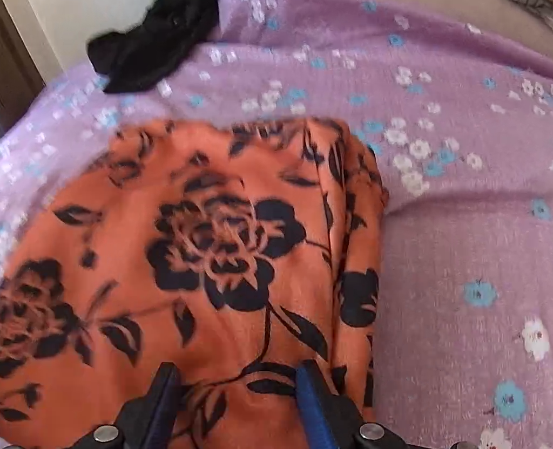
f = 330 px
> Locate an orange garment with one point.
<197, 247>
